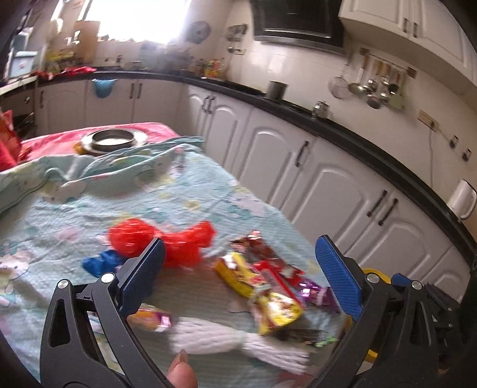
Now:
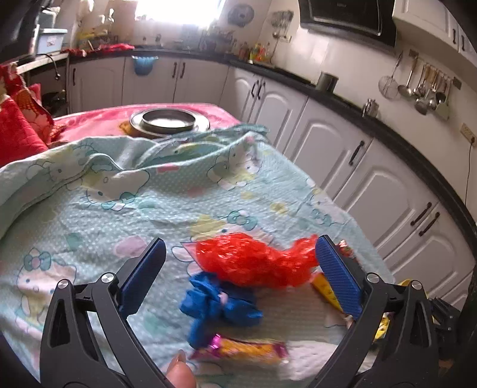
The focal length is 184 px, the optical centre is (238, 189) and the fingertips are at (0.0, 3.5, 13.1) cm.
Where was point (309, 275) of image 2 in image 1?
[202, 257]
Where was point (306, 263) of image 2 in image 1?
[191, 243]
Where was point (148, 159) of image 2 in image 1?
[89, 171]
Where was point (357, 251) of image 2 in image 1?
[279, 241]
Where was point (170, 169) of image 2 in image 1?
[102, 178]
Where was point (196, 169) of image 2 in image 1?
[122, 177]
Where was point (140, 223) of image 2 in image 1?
[76, 217]
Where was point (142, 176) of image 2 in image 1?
[81, 184]
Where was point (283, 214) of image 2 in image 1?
[196, 210]
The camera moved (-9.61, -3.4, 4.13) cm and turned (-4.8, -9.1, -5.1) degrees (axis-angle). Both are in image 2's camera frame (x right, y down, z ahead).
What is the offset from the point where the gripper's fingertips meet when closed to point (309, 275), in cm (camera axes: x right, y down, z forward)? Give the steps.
Same point in image 1: (202, 257)
Lens distortion: too large to triangulate
Depth by eye ≈ 17.0 cm
Right of the camera ≈ 7.6 cm
Down from the camera ≈ 9.1 cm
Offset = (right, down, depth) - fingertips = (7.6, 9.1, 17.0) - (0.0, 3.5, 13.1) = (7.6, 5.6, 3.9) cm
Would the fingertips close on that exact spot? no
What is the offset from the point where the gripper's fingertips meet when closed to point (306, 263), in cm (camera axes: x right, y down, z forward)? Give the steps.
Same point in image 1: (191, 243)
Lens distortion: too large to triangulate
Depth by eye ≈ 16.4 cm
Right of the camera ≈ 6.7 cm
Down from the camera ≈ 7.3 cm
Offset = (right, down, depth) - fingertips = (6.7, 7.3, 16.4) - (0.0, 3.5, 13.1) = (6.7, 3.8, 3.3) cm
Would the fingertips close on that exact spot? no
